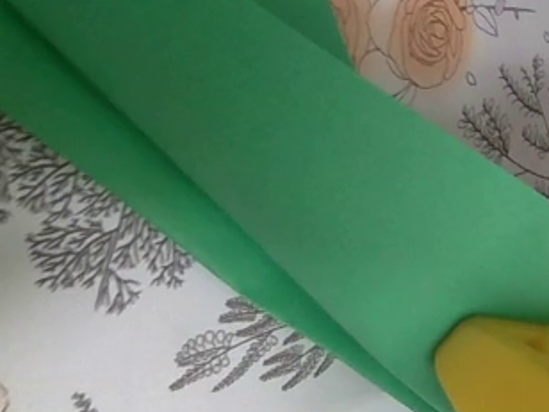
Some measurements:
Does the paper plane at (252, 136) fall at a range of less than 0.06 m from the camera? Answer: No.
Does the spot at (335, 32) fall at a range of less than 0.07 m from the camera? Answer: No.
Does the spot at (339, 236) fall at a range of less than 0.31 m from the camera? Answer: Yes.
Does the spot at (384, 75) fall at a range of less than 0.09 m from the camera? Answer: No.
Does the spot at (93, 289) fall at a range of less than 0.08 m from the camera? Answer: No.
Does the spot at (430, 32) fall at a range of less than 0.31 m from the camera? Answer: Yes.
